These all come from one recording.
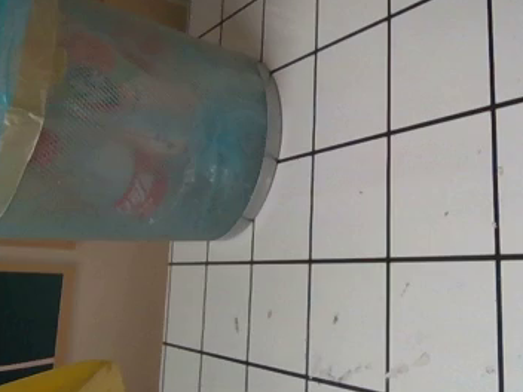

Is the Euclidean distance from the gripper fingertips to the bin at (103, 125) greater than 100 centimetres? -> No.
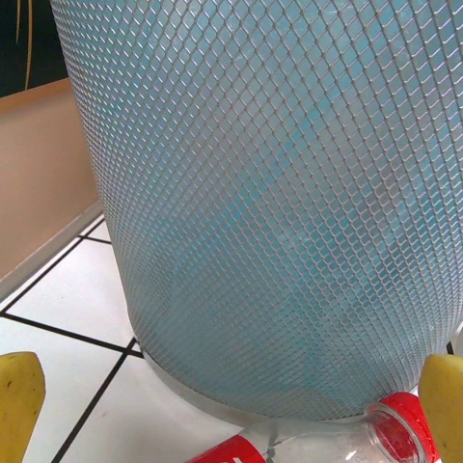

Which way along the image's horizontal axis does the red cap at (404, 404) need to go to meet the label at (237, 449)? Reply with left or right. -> Left.
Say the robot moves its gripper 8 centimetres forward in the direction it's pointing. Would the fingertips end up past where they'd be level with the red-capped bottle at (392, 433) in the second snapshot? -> Yes.
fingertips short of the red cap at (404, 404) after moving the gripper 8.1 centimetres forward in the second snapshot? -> No.
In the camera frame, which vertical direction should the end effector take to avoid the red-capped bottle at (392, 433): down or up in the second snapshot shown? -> Up.
